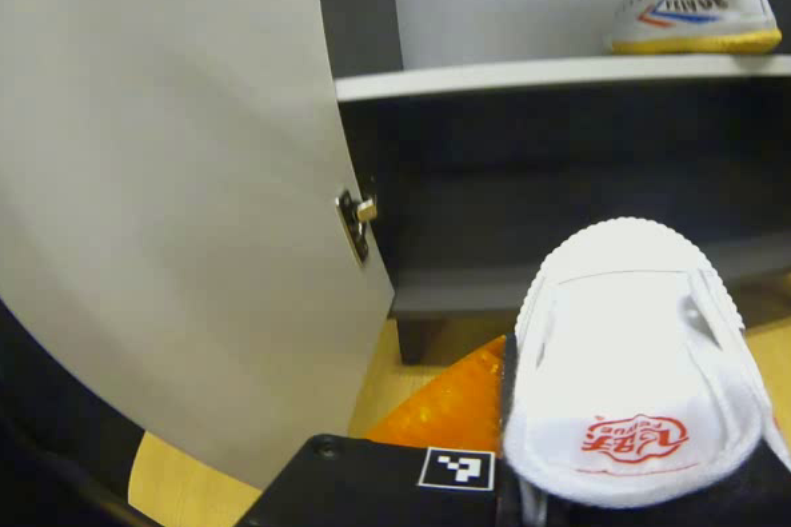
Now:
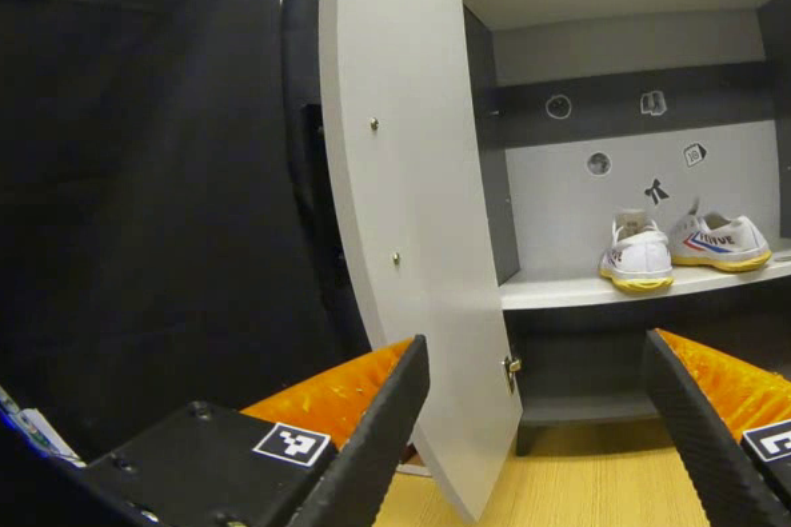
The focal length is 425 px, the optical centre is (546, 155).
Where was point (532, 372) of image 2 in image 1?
[412, 232]
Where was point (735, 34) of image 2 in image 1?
out of view
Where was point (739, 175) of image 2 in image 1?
out of view
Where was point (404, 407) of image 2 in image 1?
on the gripper
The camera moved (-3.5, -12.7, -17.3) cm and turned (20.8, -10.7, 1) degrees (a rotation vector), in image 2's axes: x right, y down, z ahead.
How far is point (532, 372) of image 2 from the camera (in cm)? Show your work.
Match in image 1: (412, 232)
Lens distortion: too large to triangulate
Depth ≈ 53.9 cm
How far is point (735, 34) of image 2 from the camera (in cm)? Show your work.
Match in image 1: out of view, so can't triangulate
Depth ≈ 66.6 cm
